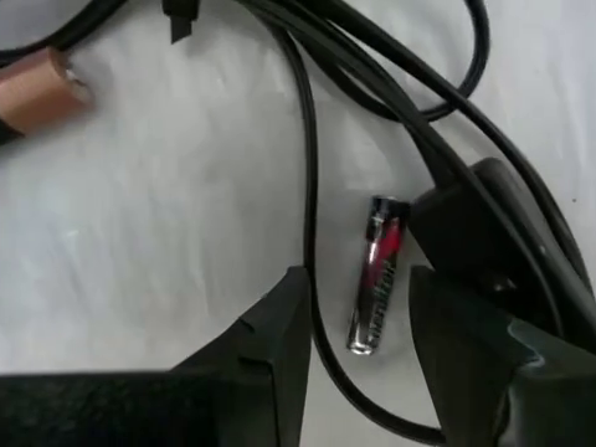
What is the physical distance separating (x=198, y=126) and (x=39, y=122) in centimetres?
3.9

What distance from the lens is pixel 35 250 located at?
0.381ft

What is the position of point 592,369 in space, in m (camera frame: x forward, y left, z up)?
(0.058, -0.044, -0.022)

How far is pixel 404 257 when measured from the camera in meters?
0.121

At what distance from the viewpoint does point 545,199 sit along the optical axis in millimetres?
111

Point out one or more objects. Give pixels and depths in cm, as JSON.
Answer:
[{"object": "black-and-red battery", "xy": [375, 273], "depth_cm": 11.7}, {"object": "black plug", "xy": [494, 242], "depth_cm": 9.7}]

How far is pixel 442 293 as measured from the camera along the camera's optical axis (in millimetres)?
87

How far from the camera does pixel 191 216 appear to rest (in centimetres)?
11.7

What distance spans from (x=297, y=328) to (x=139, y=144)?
6.8cm

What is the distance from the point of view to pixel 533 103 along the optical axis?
0.382ft

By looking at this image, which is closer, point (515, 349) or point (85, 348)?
point (515, 349)

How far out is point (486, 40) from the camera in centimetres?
10.9

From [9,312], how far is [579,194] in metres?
0.173

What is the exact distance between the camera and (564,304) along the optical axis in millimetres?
93

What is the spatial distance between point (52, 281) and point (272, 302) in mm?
72

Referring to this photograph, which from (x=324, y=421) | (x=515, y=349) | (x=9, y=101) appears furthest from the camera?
(x=324, y=421)

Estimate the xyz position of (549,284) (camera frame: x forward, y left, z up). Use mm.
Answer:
(94, -61, -15)

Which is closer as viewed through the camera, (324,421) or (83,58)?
(83,58)
